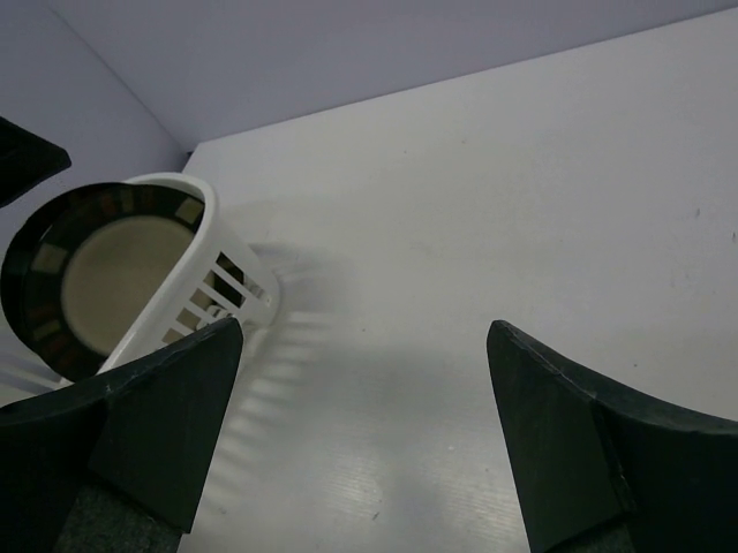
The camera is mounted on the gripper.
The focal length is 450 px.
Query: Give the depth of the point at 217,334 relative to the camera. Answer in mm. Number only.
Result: 131
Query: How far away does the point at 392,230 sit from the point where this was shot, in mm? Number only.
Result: 548
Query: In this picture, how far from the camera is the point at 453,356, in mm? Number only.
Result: 424
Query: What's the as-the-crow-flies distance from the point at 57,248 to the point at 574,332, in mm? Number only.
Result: 512
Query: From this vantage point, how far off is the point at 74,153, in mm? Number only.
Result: 758
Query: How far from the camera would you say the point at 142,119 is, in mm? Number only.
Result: 872
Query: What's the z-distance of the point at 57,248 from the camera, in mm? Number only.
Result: 462
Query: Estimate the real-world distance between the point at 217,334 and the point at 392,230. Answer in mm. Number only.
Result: 428
